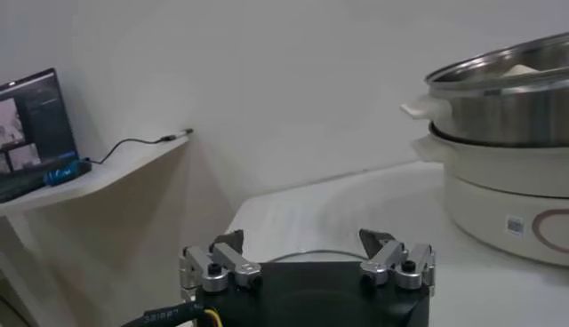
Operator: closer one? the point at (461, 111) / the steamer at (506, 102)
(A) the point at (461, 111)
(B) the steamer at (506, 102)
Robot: (B) the steamer at (506, 102)
